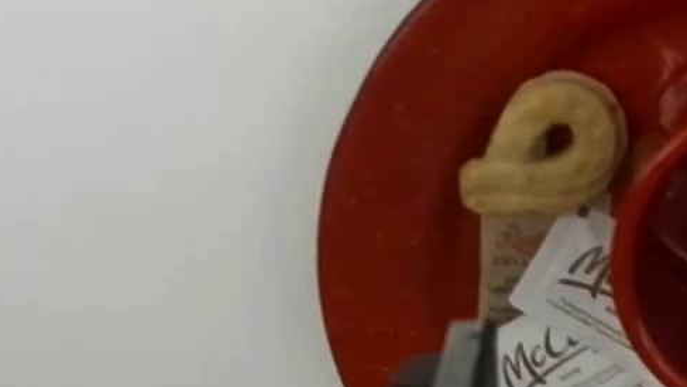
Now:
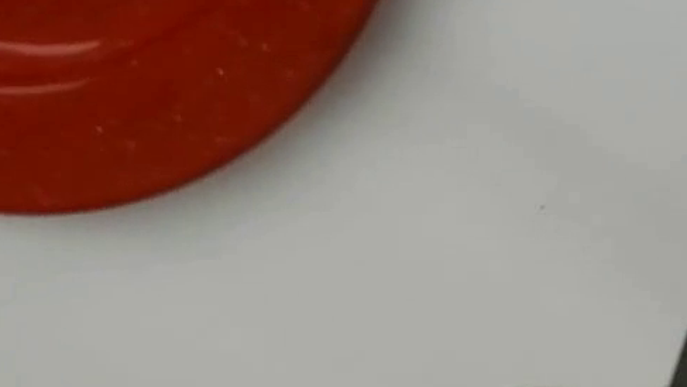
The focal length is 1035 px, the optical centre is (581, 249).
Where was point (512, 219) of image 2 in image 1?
out of view
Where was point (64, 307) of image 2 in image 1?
out of view
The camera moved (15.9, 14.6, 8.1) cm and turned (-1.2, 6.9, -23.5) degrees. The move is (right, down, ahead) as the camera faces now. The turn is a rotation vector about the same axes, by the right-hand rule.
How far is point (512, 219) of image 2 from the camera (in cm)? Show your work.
Same point in image 1: out of view, so can't triangulate
Estimated depth: about 30.7 cm
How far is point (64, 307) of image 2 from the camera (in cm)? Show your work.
Same point in image 1: out of view, so can't triangulate
Estimated depth: about 33.6 cm
